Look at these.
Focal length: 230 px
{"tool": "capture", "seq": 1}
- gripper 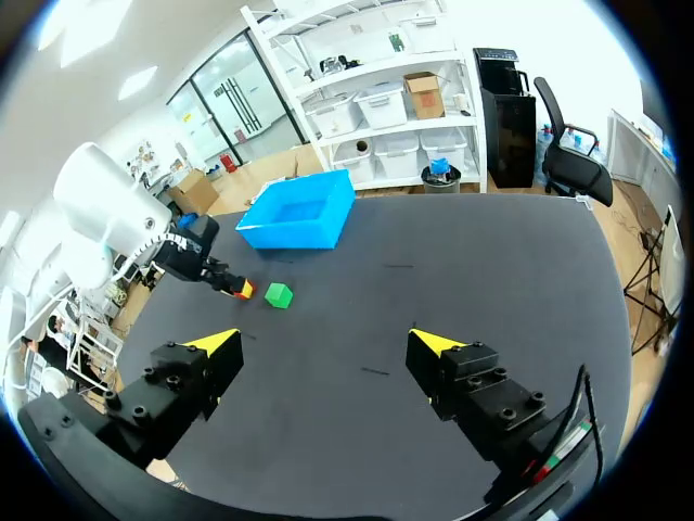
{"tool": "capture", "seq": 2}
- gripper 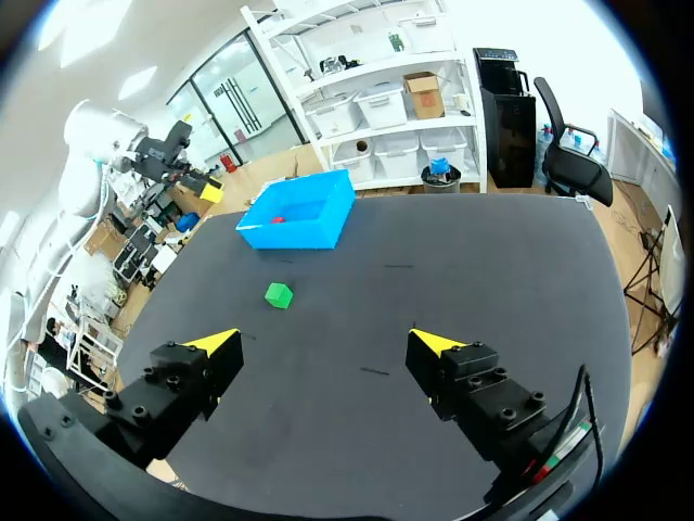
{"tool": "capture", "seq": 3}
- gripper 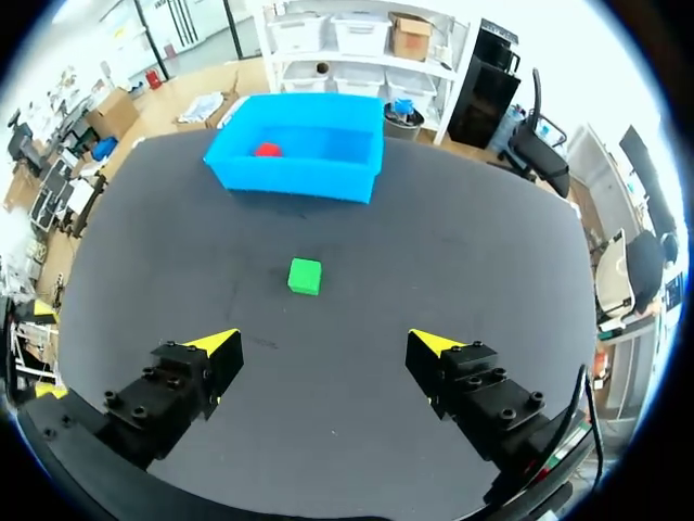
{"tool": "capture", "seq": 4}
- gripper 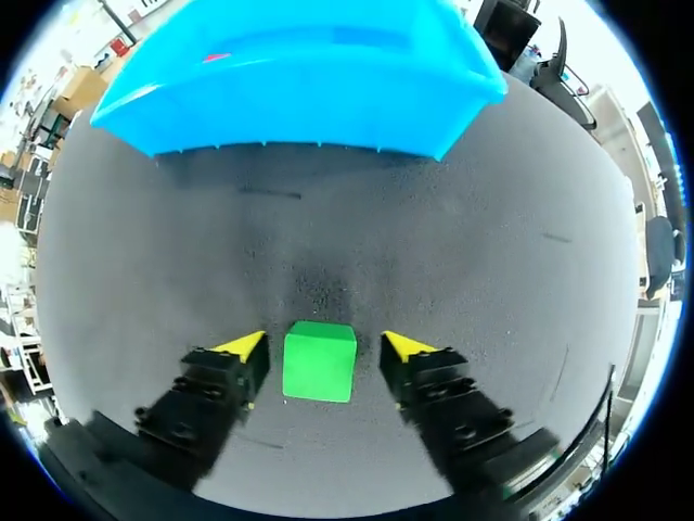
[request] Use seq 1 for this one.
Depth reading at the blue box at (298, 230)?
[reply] 16.0 inches
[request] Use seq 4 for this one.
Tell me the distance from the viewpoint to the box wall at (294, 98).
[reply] 3.2 inches
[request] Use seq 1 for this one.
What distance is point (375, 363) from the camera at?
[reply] 10.0 inches
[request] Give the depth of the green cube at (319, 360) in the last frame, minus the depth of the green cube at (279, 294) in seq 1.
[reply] -10.6 inches
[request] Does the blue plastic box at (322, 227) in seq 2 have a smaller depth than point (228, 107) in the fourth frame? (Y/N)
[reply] N
